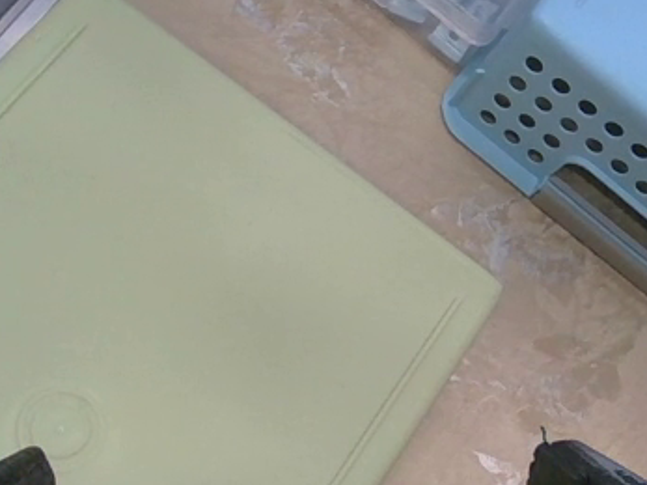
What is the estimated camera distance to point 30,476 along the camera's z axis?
0.437 ft

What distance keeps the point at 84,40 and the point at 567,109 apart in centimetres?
19.9

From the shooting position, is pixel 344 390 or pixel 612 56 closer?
pixel 344 390

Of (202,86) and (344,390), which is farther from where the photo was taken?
(202,86)

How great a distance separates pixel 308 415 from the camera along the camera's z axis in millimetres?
266

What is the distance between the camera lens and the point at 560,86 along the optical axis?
1.145 ft

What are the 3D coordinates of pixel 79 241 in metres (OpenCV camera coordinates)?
(-0.080, 0.000, 0.267)

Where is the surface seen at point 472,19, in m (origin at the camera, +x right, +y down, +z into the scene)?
(0.069, -0.102, 0.381)

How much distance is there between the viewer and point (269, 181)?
28.7 centimetres

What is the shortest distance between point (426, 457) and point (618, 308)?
0.408 ft

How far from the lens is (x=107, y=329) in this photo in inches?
10.27

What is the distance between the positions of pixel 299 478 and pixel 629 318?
0.210 metres

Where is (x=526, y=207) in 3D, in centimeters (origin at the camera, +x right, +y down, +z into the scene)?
(10.0, -1.6, 39.7)

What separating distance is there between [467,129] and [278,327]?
6.77 inches

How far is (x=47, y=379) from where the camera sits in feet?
0.828

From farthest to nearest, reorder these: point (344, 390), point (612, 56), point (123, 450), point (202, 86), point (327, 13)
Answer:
1. point (327, 13)
2. point (612, 56)
3. point (202, 86)
4. point (344, 390)
5. point (123, 450)

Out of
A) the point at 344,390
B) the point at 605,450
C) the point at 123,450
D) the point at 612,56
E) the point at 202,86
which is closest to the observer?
the point at 123,450

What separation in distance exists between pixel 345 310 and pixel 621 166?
15.7 cm

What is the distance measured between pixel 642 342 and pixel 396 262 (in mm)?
169

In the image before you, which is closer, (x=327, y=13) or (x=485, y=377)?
(x=485, y=377)

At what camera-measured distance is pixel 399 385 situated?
27.6cm

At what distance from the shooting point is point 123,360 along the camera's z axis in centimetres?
25.9

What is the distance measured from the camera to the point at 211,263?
0.275 m
